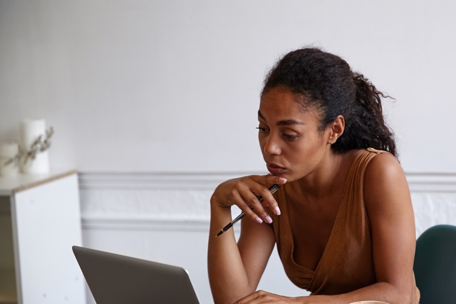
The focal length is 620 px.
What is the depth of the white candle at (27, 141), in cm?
283.2
